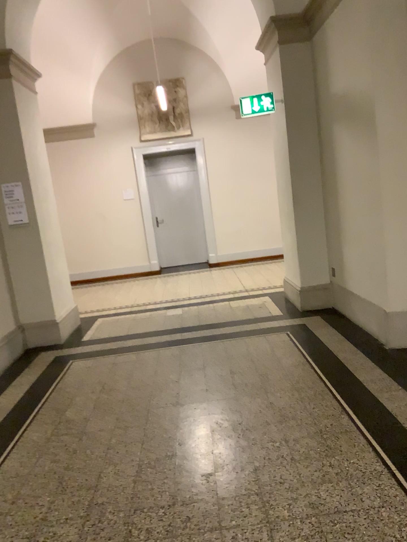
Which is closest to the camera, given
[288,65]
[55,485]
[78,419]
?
[55,485]

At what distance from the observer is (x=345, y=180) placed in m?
4.02

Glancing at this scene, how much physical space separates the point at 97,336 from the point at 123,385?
143 cm

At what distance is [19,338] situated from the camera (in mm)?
4602

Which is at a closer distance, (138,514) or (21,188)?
(138,514)

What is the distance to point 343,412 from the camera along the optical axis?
2621 mm

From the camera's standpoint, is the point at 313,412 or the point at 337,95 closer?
the point at 313,412

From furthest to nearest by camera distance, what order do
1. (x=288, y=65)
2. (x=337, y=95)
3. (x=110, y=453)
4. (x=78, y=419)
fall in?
(x=288, y=65) → (x=337, y=95) → (x=78, y=419) → (x=110, y=453)

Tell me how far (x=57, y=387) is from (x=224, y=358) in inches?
53.2

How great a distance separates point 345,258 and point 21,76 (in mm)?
3766

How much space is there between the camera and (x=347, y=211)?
4.06 m

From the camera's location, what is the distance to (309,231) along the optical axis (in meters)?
4.83

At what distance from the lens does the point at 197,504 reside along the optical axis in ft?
6.62

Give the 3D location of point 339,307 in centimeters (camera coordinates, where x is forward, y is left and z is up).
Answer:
(470, -142, -44)

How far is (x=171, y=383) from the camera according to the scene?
11.1 ft

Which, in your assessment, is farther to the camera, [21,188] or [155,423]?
[21,188]

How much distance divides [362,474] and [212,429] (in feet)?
2.87

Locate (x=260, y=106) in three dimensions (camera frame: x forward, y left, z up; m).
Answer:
(4.82, -0.62, 1.70)

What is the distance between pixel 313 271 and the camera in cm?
486

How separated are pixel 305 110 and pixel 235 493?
150 inches

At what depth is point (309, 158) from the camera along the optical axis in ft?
15.6

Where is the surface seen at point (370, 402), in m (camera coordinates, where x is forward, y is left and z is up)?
(2.69, -1.00, -0.82)

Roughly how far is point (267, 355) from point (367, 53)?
7.99ft
